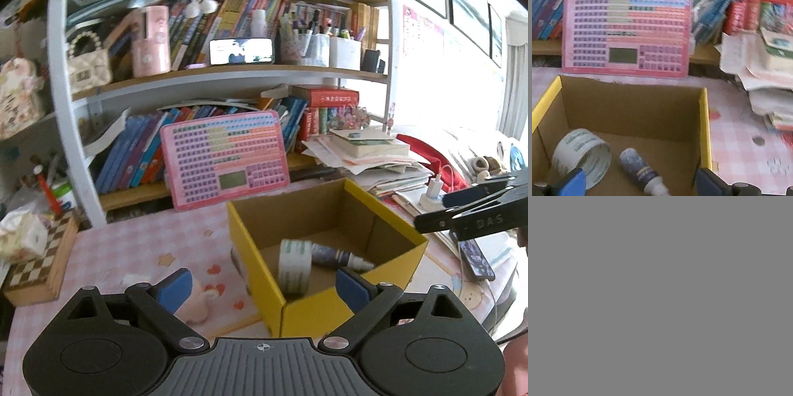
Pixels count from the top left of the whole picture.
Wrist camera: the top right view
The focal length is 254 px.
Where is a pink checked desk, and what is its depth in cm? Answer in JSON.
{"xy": [743, 134], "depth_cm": 46.6}
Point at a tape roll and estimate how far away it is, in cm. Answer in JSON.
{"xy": [582, 154], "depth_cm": 31.9}
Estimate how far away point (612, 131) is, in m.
0.460
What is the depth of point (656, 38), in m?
0.592
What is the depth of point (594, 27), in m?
0.597
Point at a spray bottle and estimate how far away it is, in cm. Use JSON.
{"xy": [645, 177], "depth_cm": 35.4}
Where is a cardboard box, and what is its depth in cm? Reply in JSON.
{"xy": [629, 131], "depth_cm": 45.3}
